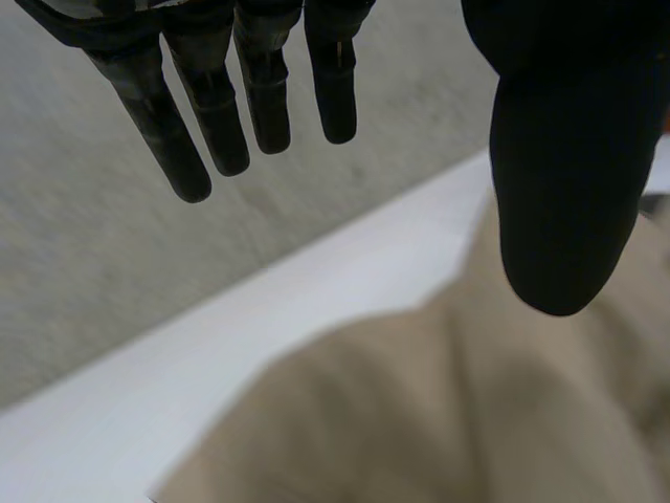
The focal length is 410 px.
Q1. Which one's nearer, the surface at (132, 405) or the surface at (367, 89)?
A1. The surface at (132, 405)

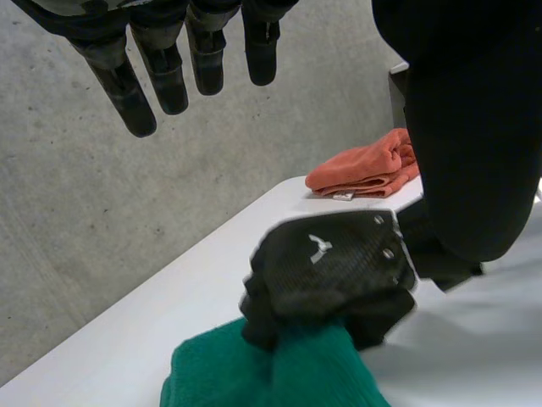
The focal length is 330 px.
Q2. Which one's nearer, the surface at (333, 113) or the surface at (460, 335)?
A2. The surface at (460, 335)

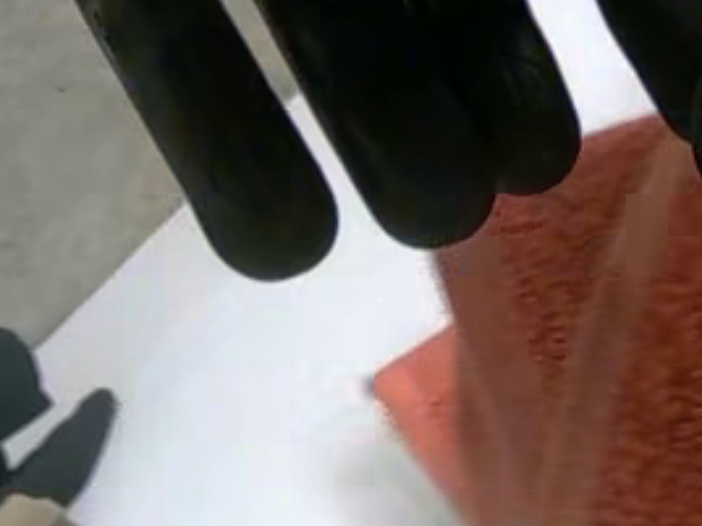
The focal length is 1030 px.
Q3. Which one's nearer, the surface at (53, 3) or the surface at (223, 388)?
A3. The surface at (223, 388)

